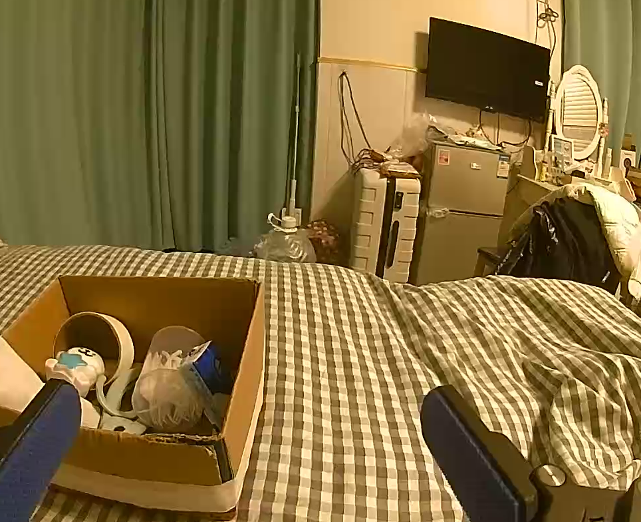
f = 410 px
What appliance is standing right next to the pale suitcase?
A small fridge
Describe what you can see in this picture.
An open cardboard box of small items sits on a bed with a checked cover, with green curtains, a suitcase, a small fridge, a wall-mounted TV and an oval mirror in the background.
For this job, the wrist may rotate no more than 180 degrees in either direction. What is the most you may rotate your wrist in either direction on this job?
The wrist may rotate at most 180 degrees in either direction.
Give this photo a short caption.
Open box on a checked bed
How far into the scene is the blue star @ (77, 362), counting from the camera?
31 centimeters
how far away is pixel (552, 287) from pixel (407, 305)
28 centimeters
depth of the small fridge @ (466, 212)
180 centimeters
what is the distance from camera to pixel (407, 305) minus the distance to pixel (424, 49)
-132 centimeters
